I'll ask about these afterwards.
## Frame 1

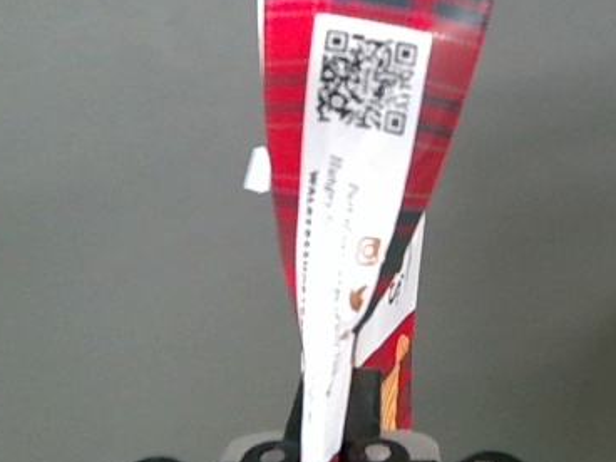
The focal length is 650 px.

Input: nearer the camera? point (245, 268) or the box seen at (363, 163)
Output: The box seen at (363, 163) sits closer.
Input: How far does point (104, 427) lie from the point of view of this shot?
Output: I'd say 65.5 cm.
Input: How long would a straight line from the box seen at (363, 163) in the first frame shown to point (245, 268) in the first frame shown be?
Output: They're about 49.6 cm apart.
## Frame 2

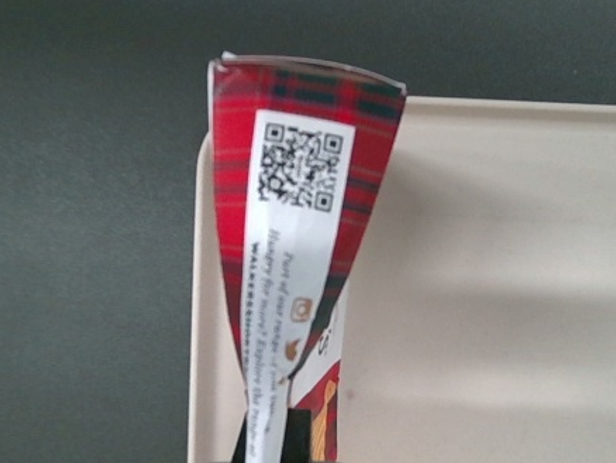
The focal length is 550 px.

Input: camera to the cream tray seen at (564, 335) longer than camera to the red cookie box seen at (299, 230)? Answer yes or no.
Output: Yes
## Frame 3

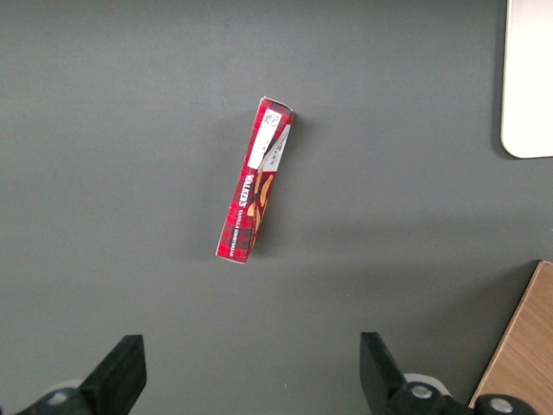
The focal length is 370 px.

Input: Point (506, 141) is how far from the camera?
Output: Somewhere near 52.7 cm.
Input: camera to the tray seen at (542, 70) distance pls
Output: Roughly 50.7 cm from the viewpoint.
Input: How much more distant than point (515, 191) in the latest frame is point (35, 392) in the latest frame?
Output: That's about 13.0 cm.
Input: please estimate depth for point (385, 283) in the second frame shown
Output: Roughly 24.1 cm from the viewpoint.
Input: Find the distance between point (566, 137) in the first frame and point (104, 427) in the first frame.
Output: Estimated: 50.6 cm.
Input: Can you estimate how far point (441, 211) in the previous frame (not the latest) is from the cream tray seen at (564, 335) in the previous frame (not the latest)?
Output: Around 7.8 cm, point to point.
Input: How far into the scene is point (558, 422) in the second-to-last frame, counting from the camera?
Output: Its depth is about 23.8 cm.
